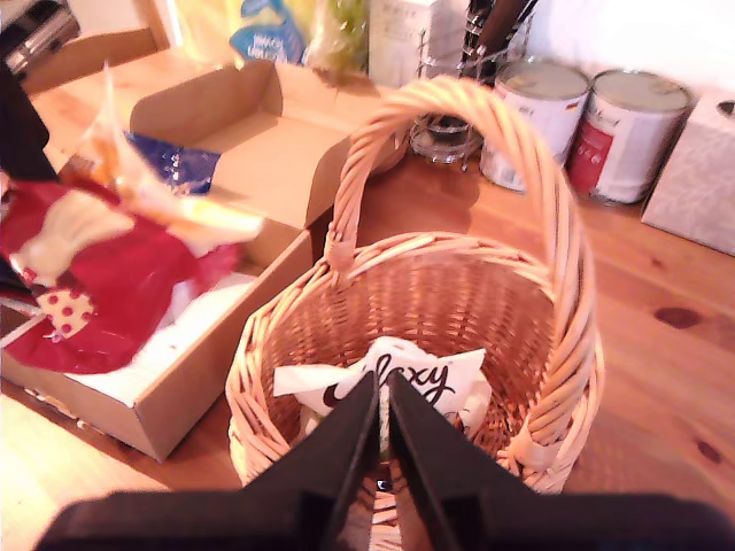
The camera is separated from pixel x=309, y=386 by 0.270 meters.
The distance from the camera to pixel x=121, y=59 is 0.847 meters.
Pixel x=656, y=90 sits 0.540 meters from the camera.
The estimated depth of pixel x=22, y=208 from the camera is 0.183 meters.
